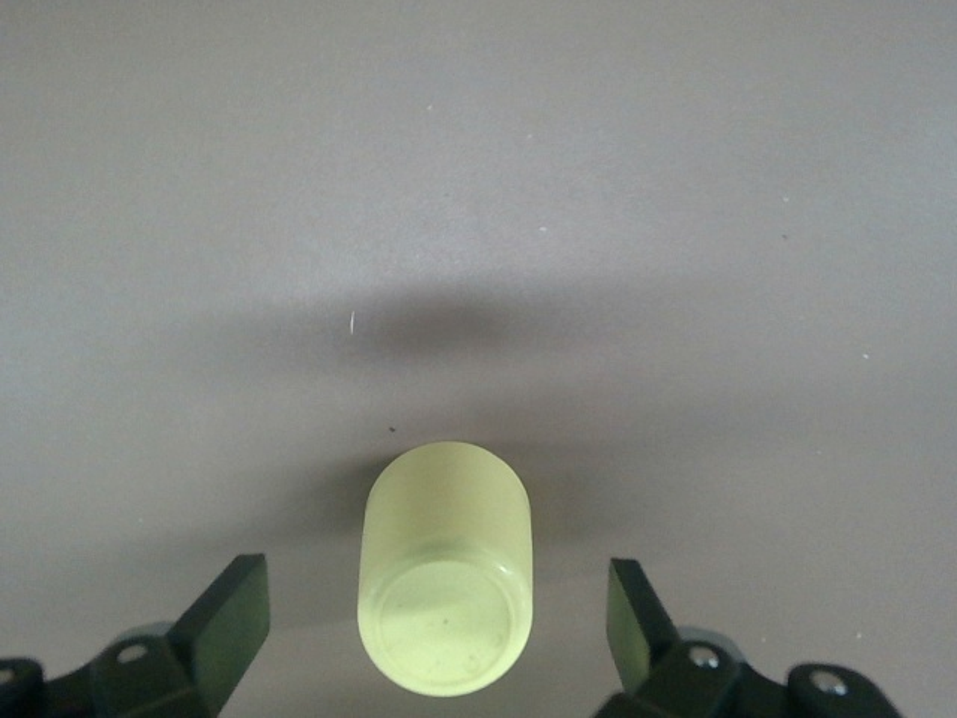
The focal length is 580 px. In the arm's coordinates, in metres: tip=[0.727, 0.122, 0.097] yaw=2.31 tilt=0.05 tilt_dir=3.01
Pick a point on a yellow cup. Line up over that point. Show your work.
Yellow cup: pixel (446, 531)
Spot straight below the gripper: (445, 546)
Error right in the picture ≈ 0.001 m
Error up in the picture ≈ 0.002 m
Picture right, in the arm's axes = (cos(yaw), sin(yaw)) = (cos(2.31), sin(2.31)) = (-0.674, 0.739)
Picture up, in the arm's axes = (-sin(yaw), cos(yaw)) = (-0.739, -0.674)
Move = error right × picture right + error up × picture up = 0.001 × (-0.674, 0.739) + 0.002 × (-0.739, -0.674) = (-0.002, -0.001) m
New position = tip + move = (0.727, 0.122) + (-0.002, -0.001) = (0.725, 0.121) m
Distance to move = √((-0.002)² + (-0.001)²) = 0.002 m
Lined up already (within 0.02 m)? 0.002 < 0.02, so yes
